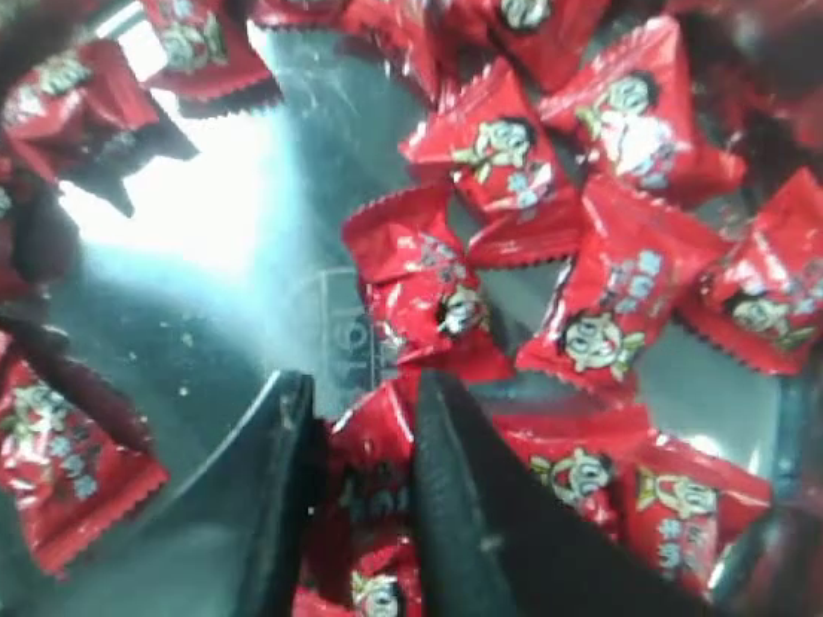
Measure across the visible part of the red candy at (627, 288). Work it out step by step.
Actual size ≈ 4.0 cm
Edges: (586, 389), (662, 203)
Size in pixels = √((662 − 586)² + (389 − 203)²) = 201 px
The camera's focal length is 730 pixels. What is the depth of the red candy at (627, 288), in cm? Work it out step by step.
Distance from the camera = focal length × actual size ÷ size in pixels = 730 × 4.0 ÷ 201 = 14.5 cm
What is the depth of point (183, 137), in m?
0.171
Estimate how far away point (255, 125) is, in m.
0.169
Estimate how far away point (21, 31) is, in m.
0.166
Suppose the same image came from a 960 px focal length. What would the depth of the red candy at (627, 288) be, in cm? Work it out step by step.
Distance from the camera = focal length × actual size ÷ size in pixels = 960 × 4.0 ÷ 201 = 19.1 cm
